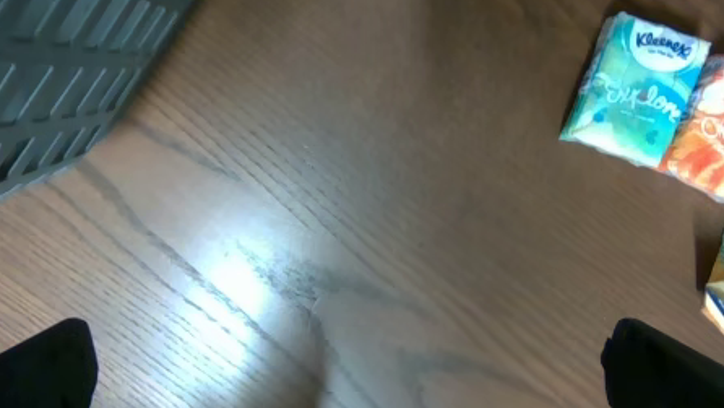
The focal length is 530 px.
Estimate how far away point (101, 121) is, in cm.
29.4
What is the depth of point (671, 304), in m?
0.32
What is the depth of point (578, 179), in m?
0.32
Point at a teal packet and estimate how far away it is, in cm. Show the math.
Pixel: (650, 59)
Opposite edges: (612, 153), (659, 24)
Apparent size = sqrt((659 - 612)^2 + (153 - 24)^2) = 137 px
True size ≈ 7.3 cm
Distance = focal length * true size / apparent size = 530 * 7.3 / 137 = 28.2 cm
